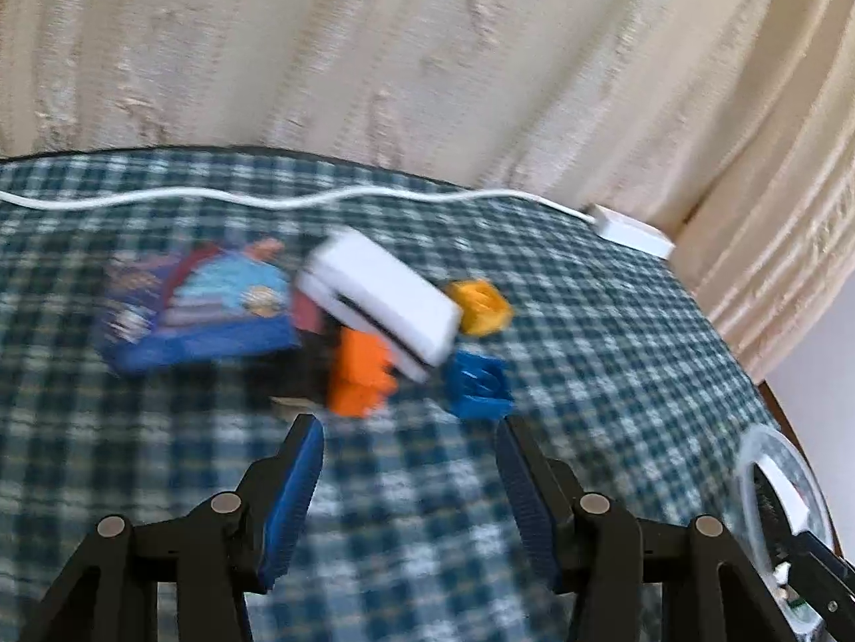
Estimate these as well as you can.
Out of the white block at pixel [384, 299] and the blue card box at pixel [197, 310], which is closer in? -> blue card box
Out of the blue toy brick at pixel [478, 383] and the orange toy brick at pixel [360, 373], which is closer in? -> orange toy brick
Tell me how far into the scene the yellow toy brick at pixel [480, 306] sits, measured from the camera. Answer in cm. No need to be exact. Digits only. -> 27
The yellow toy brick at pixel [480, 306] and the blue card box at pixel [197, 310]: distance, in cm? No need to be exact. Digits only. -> 18
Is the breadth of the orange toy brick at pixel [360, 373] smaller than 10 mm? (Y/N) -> N
